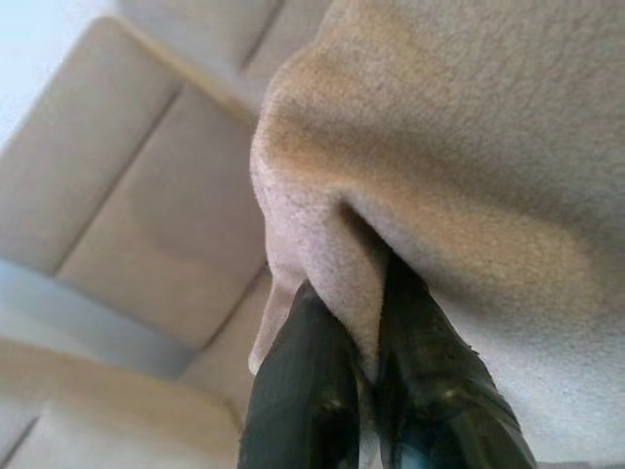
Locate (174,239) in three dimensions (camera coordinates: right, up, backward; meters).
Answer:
(-0.341, -0.011, -0.966)

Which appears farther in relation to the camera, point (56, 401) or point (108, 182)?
point (108, 182)

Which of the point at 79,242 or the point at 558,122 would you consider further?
the point at 79,242

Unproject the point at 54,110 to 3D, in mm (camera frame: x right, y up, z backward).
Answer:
(-562, 267, -855)

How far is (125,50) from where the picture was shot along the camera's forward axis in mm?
861

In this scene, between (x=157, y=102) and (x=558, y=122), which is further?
(x=157, y=102)

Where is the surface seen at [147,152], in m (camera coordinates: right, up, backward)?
(-0.385, 0.189, -0.916)

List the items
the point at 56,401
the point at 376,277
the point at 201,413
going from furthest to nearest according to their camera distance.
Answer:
the point at 201,413, the point at 56,401, the point at 376,277

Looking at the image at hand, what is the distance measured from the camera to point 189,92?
3.001 feet

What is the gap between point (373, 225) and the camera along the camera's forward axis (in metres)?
0.067

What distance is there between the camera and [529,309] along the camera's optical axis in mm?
69

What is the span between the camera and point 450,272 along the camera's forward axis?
6.8 centimetres

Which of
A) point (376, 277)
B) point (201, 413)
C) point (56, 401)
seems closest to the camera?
point (376, 277)

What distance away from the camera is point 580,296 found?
0.225ft

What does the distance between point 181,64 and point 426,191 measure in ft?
3.165

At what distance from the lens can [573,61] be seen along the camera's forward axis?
0.062 m

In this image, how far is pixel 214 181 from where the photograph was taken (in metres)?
0.966

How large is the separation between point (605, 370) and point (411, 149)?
0.058 metres

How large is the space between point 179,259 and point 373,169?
97.4 cm

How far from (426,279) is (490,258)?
1.1cm

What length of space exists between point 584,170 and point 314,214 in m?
0.046

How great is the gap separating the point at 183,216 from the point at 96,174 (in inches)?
8.19

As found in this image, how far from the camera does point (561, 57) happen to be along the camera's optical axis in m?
0.063
